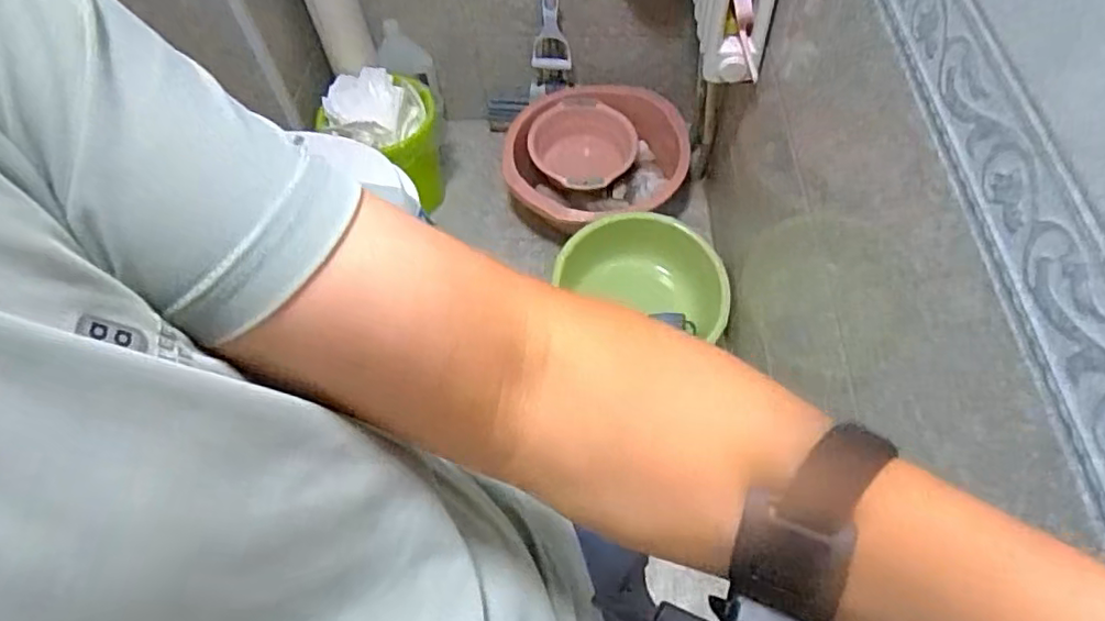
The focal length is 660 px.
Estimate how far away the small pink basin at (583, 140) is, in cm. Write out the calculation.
Edges: (526, 145), (640, 145)
Real size ≈ 29.7 cm
Size in the image = 640 - 526 = 114 px
Distance = focal length × real size / size in the image = 660 × 29.7 / 114 = 171.9 cm
